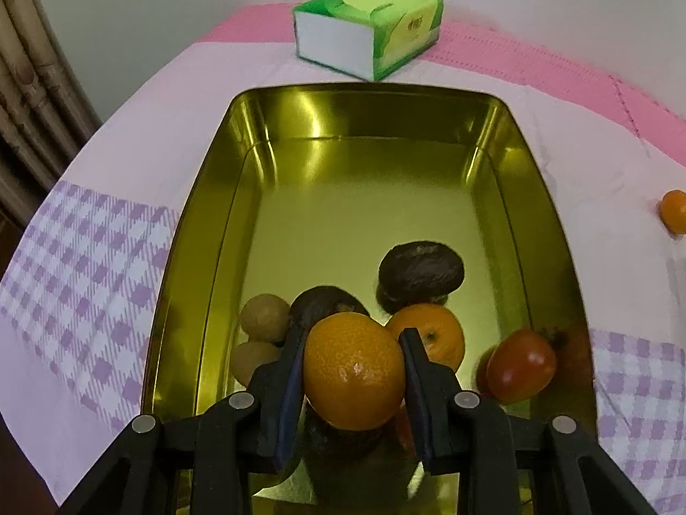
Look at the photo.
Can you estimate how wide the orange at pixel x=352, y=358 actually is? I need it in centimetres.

3.0 centimetres.

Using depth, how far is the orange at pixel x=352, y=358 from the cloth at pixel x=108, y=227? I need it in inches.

8.2 inches.

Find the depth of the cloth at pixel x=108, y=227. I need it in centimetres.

19.3 centimetres.

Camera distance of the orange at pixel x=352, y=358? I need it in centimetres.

9.2 centimetres.

